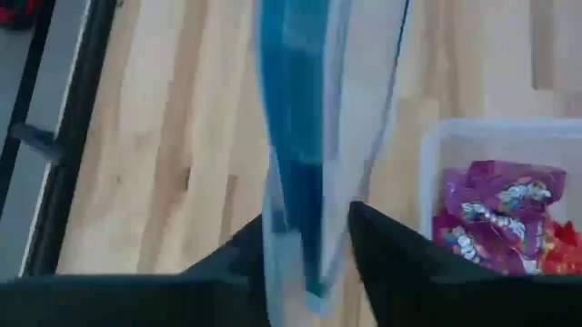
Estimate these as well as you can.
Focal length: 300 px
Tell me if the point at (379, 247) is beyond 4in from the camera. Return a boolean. false
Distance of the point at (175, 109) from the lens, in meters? Roughly 0.372m.
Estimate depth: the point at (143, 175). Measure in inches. Maybe 13.9in.
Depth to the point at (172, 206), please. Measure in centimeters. I'd say 33.8cm.
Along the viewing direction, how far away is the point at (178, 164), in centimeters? It's roughly 35.0cm from the lens.
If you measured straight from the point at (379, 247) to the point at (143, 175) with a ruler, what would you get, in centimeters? Somewhere around 34.3cm.
